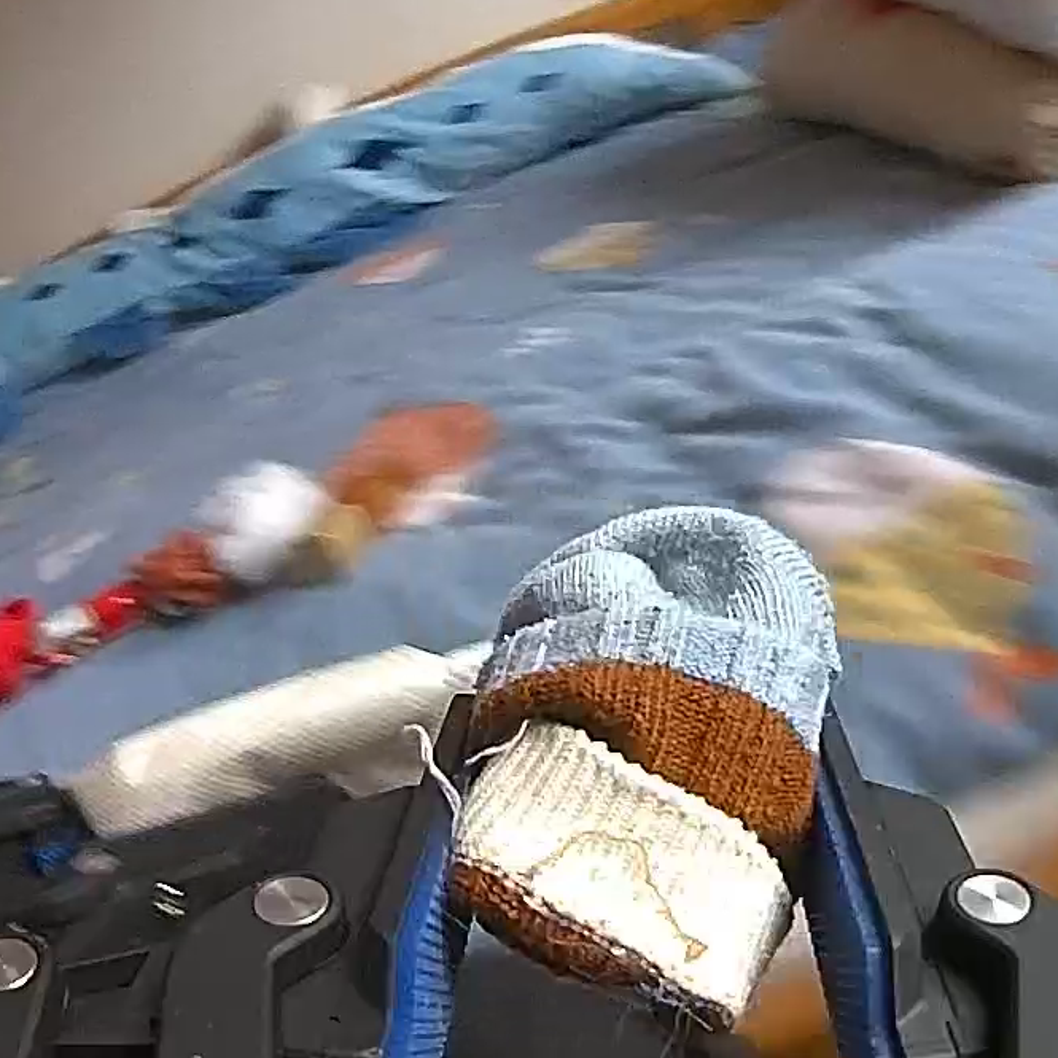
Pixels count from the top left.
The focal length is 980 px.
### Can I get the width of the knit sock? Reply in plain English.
Width-wise, the knit sock comes in at 36 millimetres.

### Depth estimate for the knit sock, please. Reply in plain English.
The distance from the camera to the knit sock comes out to 94 millimetres.

